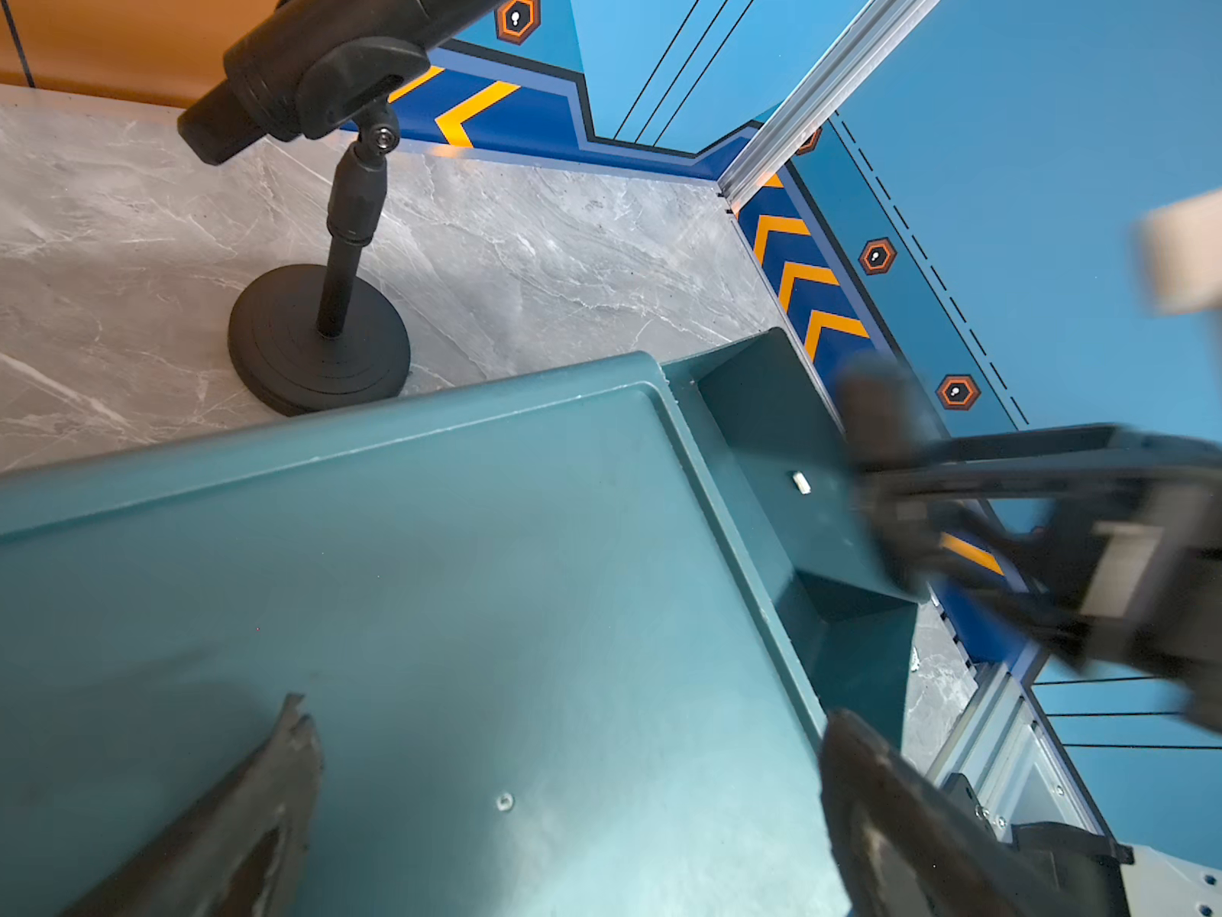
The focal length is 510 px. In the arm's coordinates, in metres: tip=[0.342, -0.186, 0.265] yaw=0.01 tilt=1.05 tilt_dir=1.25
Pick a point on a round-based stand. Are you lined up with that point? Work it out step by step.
Round-based stand: at (303, 371)
Where the gripper would land, going straight down: (515, 742)
Offset right in the image ≈ -0.073 m
Offset up in the image ≈ 0.202 m
Image right, in the arm's axes = (cos(yaw), sin(yaw)) = (cos(0.01), sin(0.01)) = (1.000, 0.010)
Image up, in the arm's axes = (-sin(yaw), cos(yaw)) = (-0.010, 1.000)
Move = offset right × image right + offset up × image up = -0.073 × (1.000, 0.010) + 0.202 × (-0.010, 1.000) = (-0.075, 0.201) m
New position = tip + move = (0.342, -0.186) + (-0.075, 0.201) = (0.267, 0.015) m
Length of the move = √((-0.075)² + 0.201²) = 0.215 m
Lined up (within 0.02 m)? 0.215 ≥ 0.02, so no
